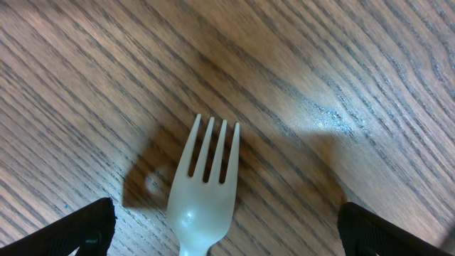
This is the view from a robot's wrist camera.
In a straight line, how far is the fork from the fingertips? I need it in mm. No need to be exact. 11 mm
